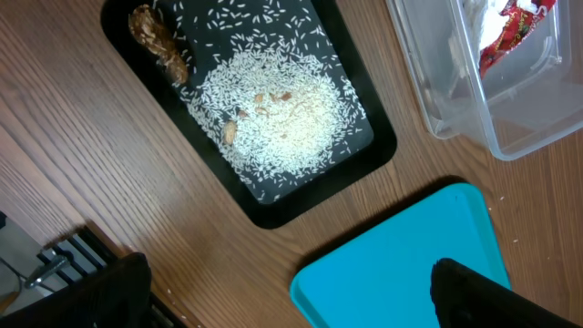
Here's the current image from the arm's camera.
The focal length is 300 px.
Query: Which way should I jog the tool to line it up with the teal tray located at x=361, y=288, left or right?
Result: Right, I think.
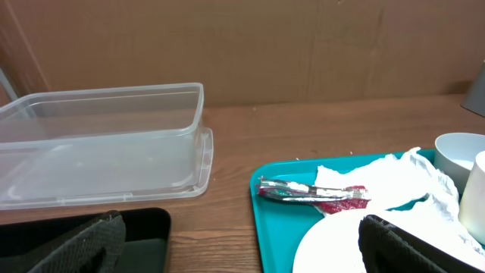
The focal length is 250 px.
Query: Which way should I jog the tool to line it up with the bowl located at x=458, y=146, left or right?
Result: Right, I think.
